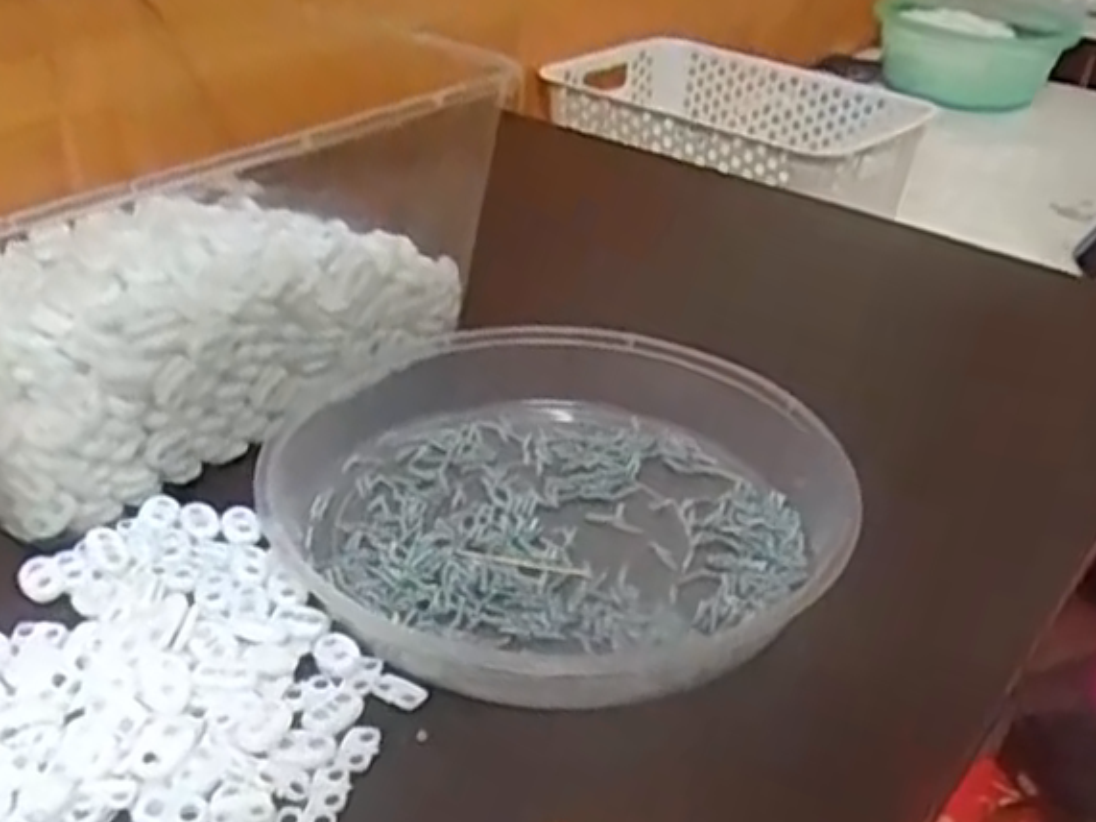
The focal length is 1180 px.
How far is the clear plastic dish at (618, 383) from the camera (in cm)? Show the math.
Edge pixels: (255, 509), (860, 509)
True size ~ 25.2 cm
Size in pixels = 860 - 255 = 605 px
Depth = focal length * true size / size in pixels = 1180 * 25.2 / 605 = 49.2 cm
